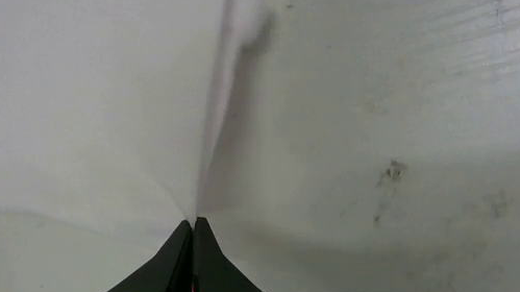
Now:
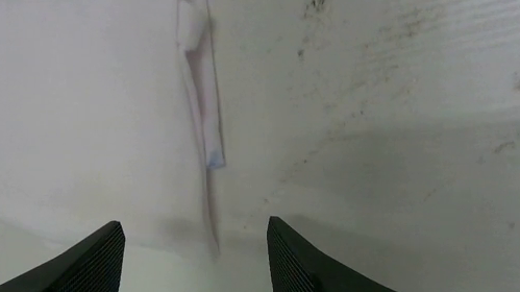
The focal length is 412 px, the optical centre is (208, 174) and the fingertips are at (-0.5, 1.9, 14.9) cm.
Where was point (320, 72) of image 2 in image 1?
[400, 242]
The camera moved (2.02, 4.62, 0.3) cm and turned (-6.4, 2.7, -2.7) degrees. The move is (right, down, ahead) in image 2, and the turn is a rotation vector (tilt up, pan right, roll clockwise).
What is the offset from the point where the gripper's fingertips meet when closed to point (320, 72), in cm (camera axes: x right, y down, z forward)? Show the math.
Match in image 1: (400, 242)
Lens distortion: small
Without the rotation = (400, 242) rotated by (6.4, -2.7, 2.7) degrees = (372, 203)
Disparity in y = 203 - 72 = 131 px
Pixels from centre = 203 - 174 = 29 px
Depth = (focal length * move down - pixels from centre * move ahead) / disparity = (412 * 4.62 - 29 * 0.3) / 131 = (1903.44 - 8.7) / 131 = 1894.74 / 131 = 14.5 cm
Right of the camera = (x - centre x) * depth / focal length = (320 - 208) * 14.5 / 412 = 3.9 cm
Down from the camera = (y - centre y) * depth / focal length = (72 - 174) * 14.5 / 412 = -3.6 cm
Offset = (right, down, depth) - fingertips = (3.9, -3.6, 14.5) - (-0.5, 1.9, 14.9) = (4.4, -5.5, -0.4) cm
If I closed now, would that point be between the fingertips? no
